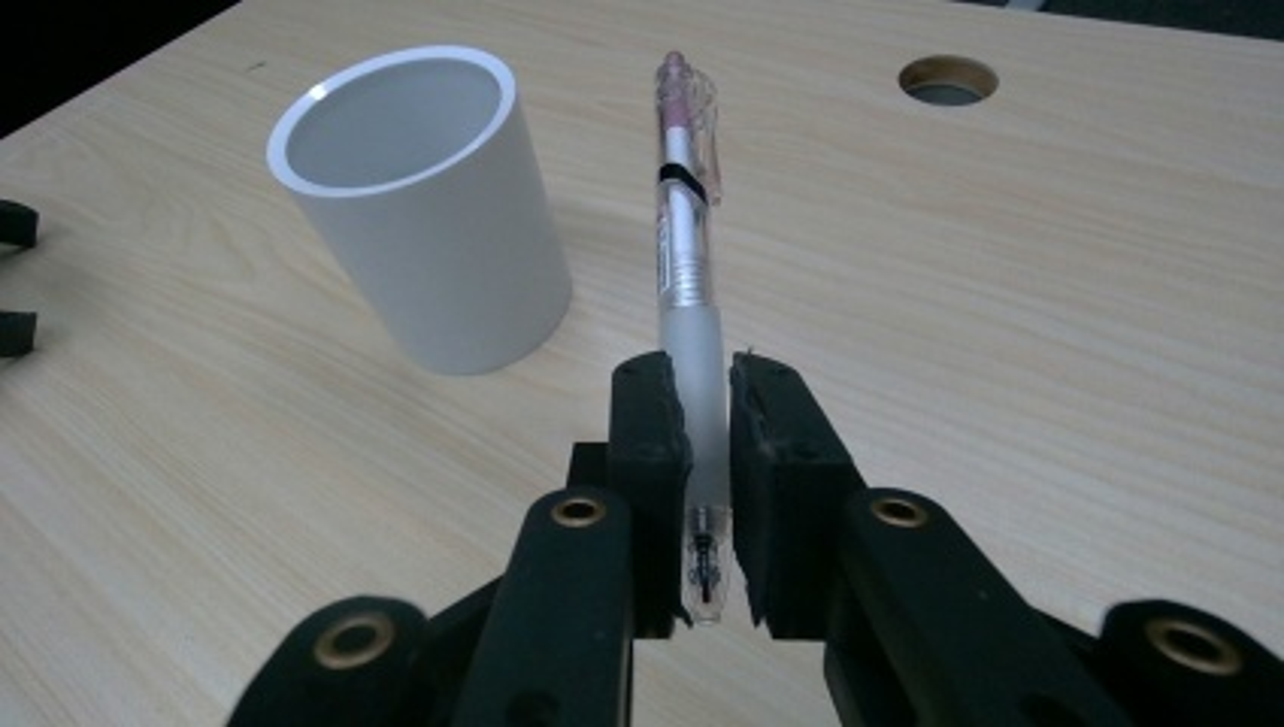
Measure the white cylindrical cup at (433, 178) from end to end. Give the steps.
Physical size ~ 12.4 cm
Opposite edges: (352, 68), (550, 336)
Size in pixels = sqrt((550 - 352)**2 + (336 - 68)**2) = 333 px
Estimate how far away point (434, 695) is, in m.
0.060
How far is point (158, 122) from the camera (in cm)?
43.8
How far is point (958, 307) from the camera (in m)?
0.259
